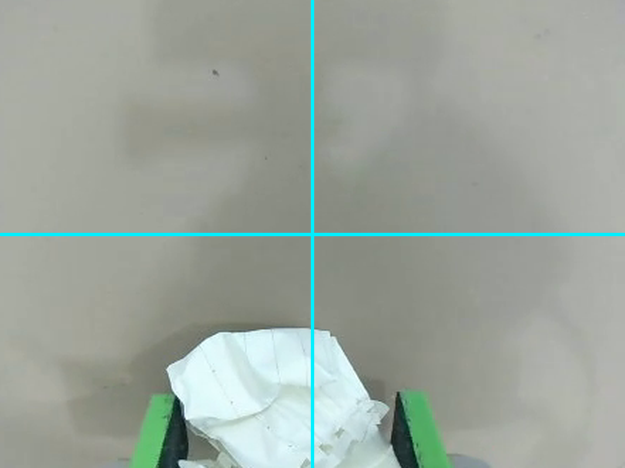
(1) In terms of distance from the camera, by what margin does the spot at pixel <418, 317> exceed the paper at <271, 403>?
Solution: Approximately 2.2 cm.
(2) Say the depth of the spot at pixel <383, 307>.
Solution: Approximately 14.6 cm.
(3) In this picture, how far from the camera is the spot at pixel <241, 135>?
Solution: Approximately 13.4 cm.
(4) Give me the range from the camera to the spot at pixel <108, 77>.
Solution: Approximately 12.9 cm.
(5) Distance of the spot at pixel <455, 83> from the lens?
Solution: Approximately 13.4 cm.
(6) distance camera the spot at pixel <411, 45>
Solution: Approximately 13.2 cm.
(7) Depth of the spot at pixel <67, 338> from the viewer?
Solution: Approximately 14.3 cm.
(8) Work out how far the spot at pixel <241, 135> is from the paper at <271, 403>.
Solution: Approximately 7.0 cm.
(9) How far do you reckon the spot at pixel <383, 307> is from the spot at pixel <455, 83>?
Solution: Approximately 6.7 cm.
